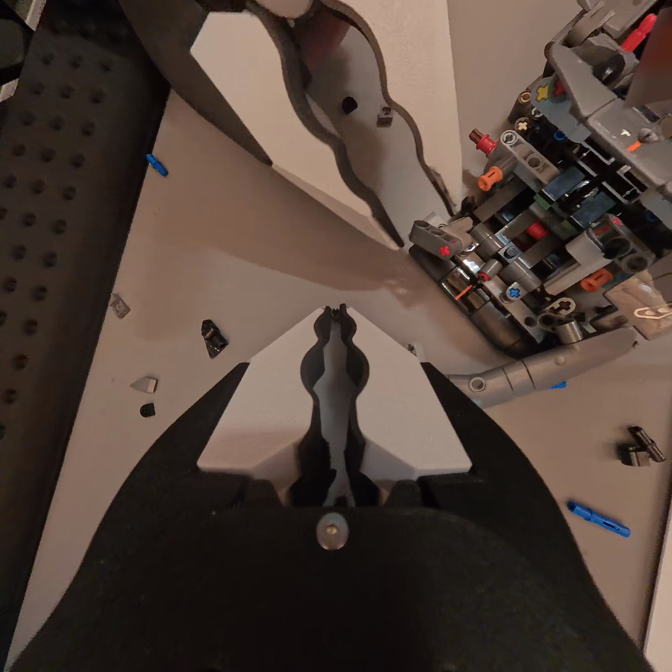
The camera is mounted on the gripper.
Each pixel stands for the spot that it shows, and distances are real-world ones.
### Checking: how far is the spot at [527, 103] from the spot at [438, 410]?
15.2 cm

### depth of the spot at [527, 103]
13.1 cm

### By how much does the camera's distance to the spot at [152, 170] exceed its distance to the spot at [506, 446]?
12.4 cm

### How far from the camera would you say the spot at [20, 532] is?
17.3 cm

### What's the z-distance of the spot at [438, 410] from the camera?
7.8 cm

